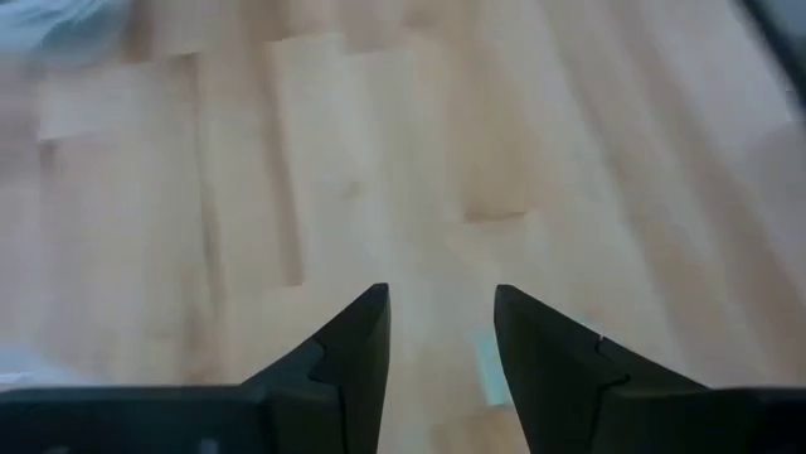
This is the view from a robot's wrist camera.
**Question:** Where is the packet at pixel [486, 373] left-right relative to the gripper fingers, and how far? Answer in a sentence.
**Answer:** The arm's lateral step to align the jaws with the packet at pixel [486, 373] is 0.029 m to the right.

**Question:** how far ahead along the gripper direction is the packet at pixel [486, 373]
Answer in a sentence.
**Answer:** The forward offset of the packet at pixel [486, 373] from the gripper's fingertips along the gripper's axis is 0.068 m.

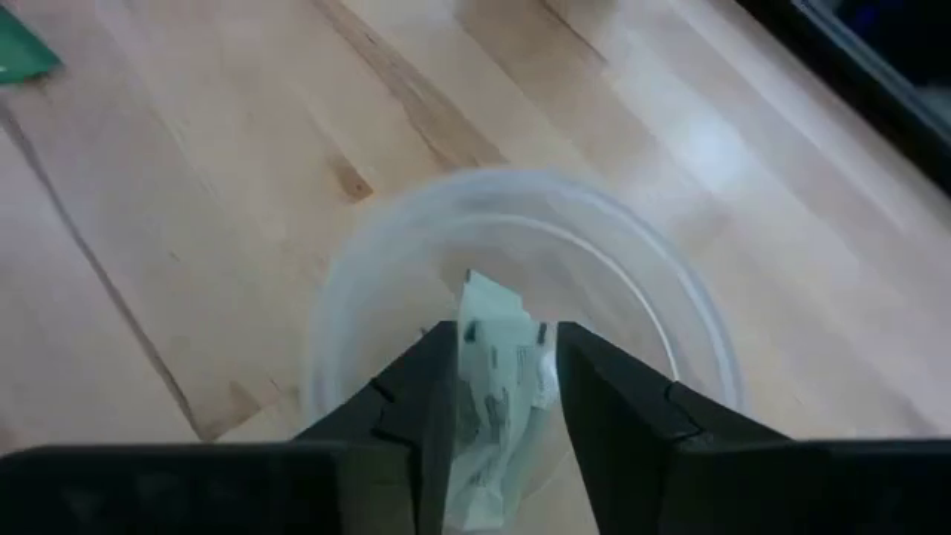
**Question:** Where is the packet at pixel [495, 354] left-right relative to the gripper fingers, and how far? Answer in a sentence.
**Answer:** The arm's lateral step to align the jaws with the packet at pixel [495, 354] is 0.004 m to the left.

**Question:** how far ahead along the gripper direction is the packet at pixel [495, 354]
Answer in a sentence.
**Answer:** The forward offset of the packet at pixel [495, 354] from the gripper's fingertips along the gripper's axis is 0.009 m.

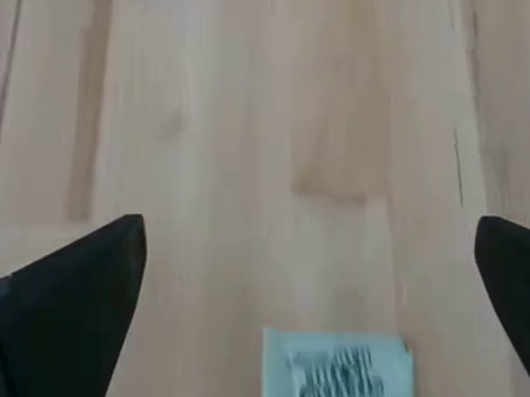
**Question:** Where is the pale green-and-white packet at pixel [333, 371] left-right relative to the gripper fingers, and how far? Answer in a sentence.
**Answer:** The arm's lateral step to align the jaws with the pale green-and-white packet at pixel [333, 371] is 0.015 m to the right.

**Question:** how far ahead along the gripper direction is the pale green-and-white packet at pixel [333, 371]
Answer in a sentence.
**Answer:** The forward offset of the pale green-and-white packet at pixel [333, 371] from the gripper's fingertips along the gripper's axis is 0.055 m.

